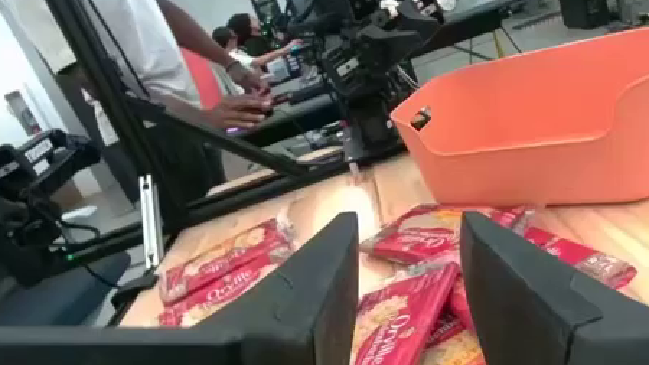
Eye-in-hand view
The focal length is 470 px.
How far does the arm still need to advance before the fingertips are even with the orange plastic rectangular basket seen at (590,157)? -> 292mm
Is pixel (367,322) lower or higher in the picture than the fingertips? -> lower
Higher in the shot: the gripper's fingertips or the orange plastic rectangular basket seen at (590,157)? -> the orange plastic rectangular basket seen at (590,157)
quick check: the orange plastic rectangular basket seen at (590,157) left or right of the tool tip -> right
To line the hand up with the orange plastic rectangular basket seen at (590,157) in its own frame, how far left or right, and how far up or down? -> right: 187mm, down: 99mm
